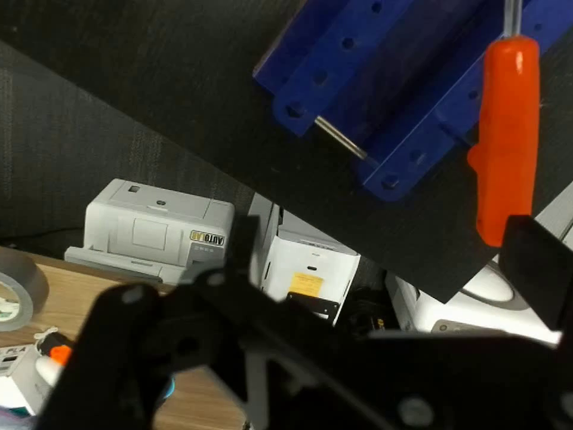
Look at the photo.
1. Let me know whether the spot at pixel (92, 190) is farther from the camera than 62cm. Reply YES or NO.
YES
